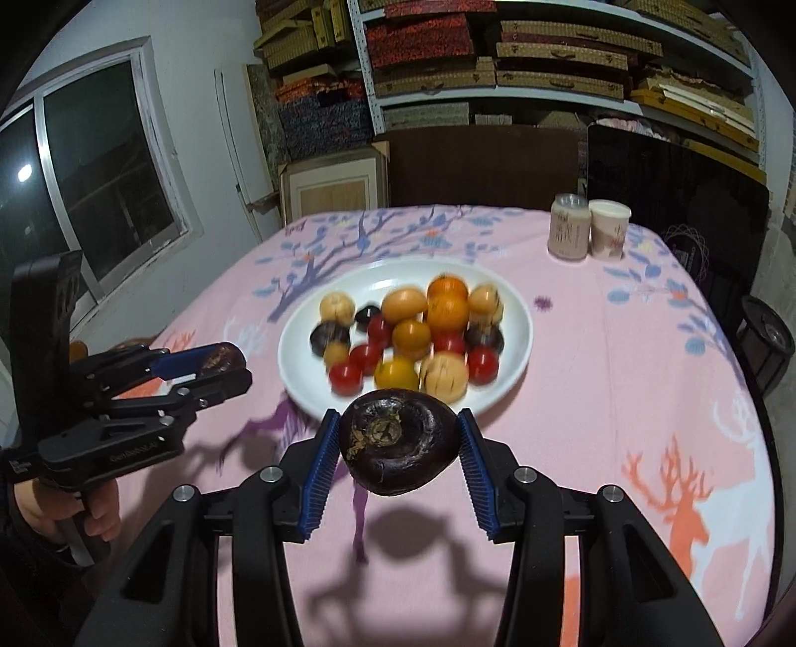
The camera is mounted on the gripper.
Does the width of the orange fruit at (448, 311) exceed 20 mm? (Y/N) Y.
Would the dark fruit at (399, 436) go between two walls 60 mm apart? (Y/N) Y.
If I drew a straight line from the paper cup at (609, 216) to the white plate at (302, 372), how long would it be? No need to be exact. 457 mm.
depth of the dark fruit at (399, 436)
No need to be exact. 106 mm.
